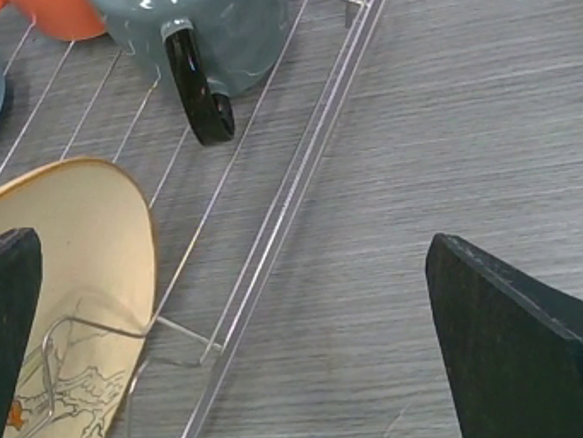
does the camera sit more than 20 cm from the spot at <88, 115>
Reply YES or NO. YES.
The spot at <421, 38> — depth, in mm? Depth: 367 mm.
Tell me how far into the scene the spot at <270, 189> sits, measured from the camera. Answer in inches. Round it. Its depth is about 14 in.
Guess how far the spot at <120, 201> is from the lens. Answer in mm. That's 270 mm.
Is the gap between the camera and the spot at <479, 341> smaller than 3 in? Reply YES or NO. NO.
